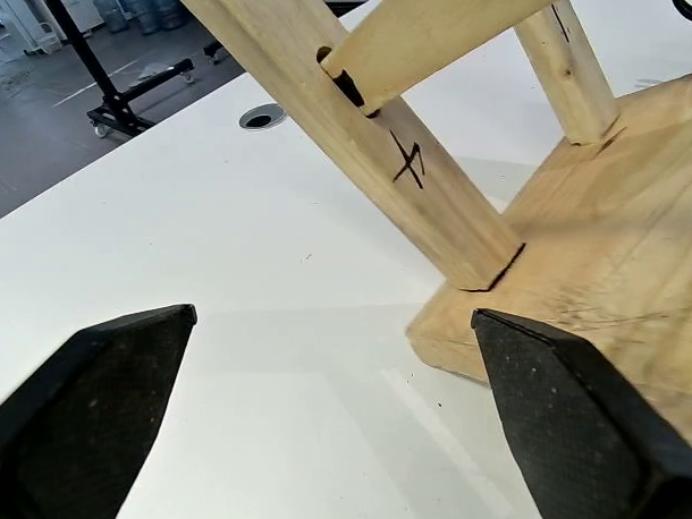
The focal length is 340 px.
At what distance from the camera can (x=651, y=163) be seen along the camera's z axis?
18.2 cm

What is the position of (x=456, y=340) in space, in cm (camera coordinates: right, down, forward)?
(5.2, 3.8, 15.9)

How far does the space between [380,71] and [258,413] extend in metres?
0.168

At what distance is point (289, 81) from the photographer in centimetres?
13.3

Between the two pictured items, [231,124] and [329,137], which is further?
[231,124]

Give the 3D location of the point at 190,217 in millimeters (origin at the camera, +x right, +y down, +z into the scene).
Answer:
(-138, -37, 308)

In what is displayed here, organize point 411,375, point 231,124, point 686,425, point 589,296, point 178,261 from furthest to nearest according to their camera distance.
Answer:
point 231,124 > point 178,261 > point 411,375 > point 589,296 > point 686,425

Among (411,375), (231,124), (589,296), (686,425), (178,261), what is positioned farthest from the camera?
(231,124)

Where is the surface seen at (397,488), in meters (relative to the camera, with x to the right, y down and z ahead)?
(0.023, 0.102, 0.146)

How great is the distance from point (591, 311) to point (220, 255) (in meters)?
0.237

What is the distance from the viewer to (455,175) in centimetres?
16.6

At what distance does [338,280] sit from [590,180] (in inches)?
6.20

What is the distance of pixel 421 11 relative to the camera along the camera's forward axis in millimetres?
109

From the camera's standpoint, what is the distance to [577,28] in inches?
8.67

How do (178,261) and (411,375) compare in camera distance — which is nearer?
(411,375)

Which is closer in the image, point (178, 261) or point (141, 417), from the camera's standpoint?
point (141, 417)

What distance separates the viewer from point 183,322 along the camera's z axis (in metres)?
0.091

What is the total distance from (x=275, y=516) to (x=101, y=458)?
120 millimetres

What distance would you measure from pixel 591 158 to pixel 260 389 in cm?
24.1

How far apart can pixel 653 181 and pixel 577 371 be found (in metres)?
0.164

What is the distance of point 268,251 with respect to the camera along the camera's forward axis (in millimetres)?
264

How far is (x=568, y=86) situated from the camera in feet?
0.722

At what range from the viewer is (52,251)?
304 millimetres
